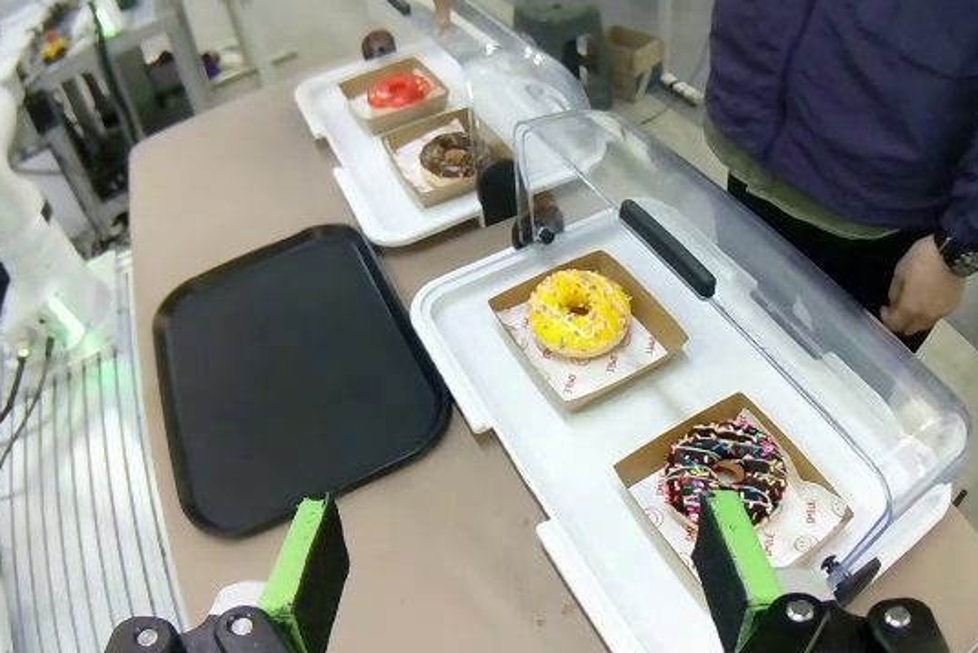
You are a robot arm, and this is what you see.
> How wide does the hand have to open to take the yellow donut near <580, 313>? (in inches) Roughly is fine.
4
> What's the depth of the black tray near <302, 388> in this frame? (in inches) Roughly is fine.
23
